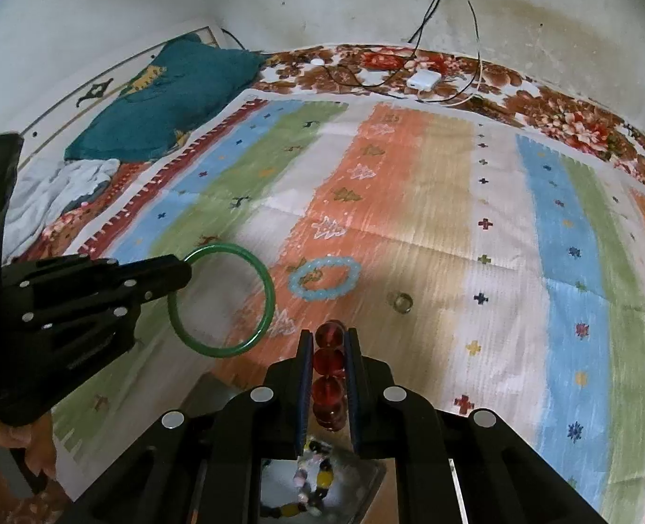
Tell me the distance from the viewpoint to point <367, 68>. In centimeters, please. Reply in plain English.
73.1 cm from the camera.
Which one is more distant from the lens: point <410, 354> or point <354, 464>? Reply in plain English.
The more distant is point <410, 354>.
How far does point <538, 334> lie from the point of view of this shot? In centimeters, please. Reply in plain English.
Around 23.1 cm.
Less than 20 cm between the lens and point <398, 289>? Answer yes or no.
no
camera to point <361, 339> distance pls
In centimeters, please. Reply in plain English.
I'd say 26.0 cm.
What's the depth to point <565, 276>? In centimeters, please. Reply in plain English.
Around 26.6 cm.
